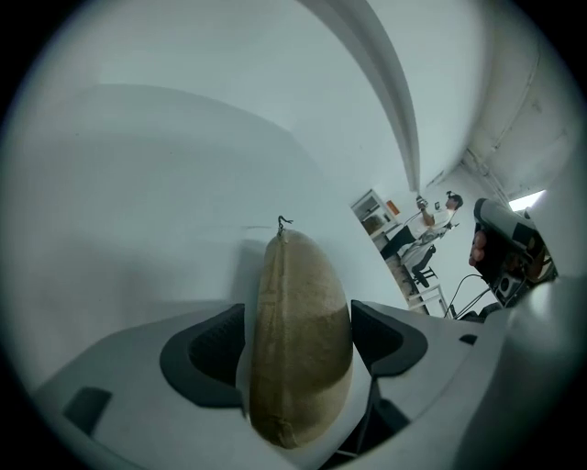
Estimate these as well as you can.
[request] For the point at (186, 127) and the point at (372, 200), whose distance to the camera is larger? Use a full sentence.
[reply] Of the point at (186, 127) and the point at (372, 200), the one farther from the camera is the point at (372, 200).
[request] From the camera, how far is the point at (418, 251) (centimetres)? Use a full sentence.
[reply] In camera coordinates, the point at (418, 251) has a depth of 288.6 cm.
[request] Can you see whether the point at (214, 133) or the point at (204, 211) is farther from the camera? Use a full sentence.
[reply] Comparing how far the point at (214, 133) and the point at (204, 211) are from the camera, the farther is the point at (214, 133).
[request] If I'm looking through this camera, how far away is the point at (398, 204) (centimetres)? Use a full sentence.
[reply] The distance between the lens and the point at (398, 204) is 307.2 cm.
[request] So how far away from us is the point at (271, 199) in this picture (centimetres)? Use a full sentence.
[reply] From the viewpoint of this photo, the point at (271, 199) is 25.9 cm away.
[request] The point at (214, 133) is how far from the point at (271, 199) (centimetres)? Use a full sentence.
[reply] As the crow flies, the point at (271, 199) to the point at (214, 133) is 25.7 cm.
